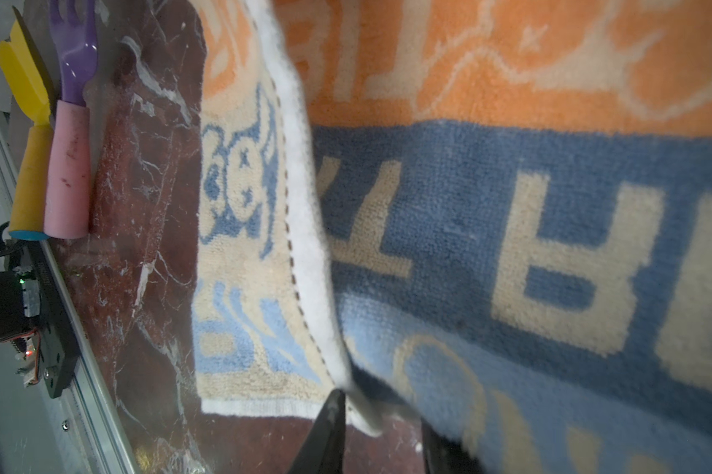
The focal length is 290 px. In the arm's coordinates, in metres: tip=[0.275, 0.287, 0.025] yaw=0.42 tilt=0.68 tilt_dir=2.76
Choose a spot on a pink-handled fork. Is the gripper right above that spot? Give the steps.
Pink-handled fork: at (68, 178)
Spot straight below the gripper: (391, 387)
Gap right in the image ~ -0.277 m
Gap up in the image ~ 0.098 m
Image right, in the arm's axes = (cos(yaw), sin(yaw)) = (cos(0.42), sin(0.42)) = (0.913, 0.408)
Image up, in the arm's axes = (-sin(yaw), cos(yaw)) = (-0.408, 0.913)
Move = gap right * image right + gap up * image up = -0.277 * (0.913, 0.408) + 0.098 * (-0.408, 0.913) = (-0.293, -0.024) m
Target = tip + move = (0.275, 0.287) + (-0.293, -0.024) = (-0.018, 0.263) m
Length of the move = sqrt((-0.293)**2 + (-0.024)**2) = 0.294 m
Lined up (within 0.02 m)? 0.294 >= 0.02, so no
